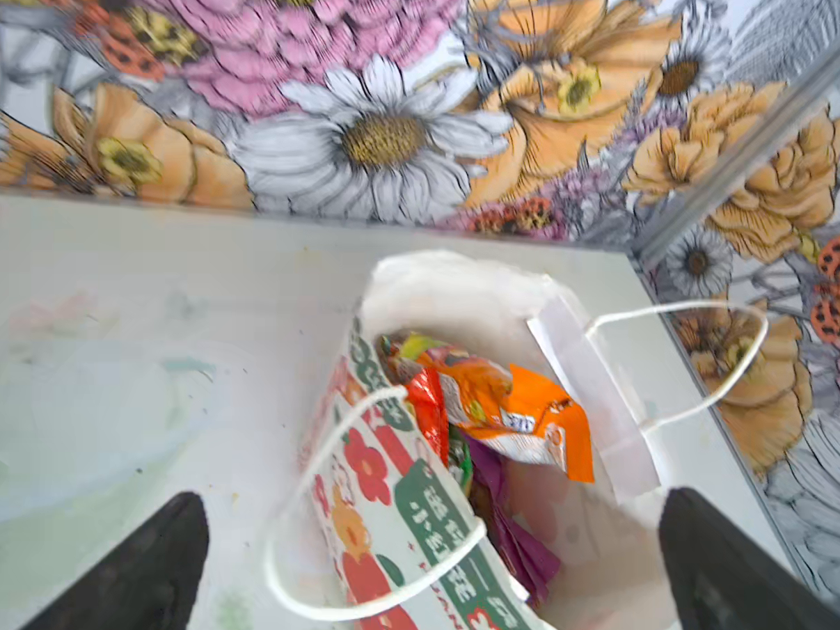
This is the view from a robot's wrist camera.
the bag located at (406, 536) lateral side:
left
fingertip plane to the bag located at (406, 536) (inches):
4
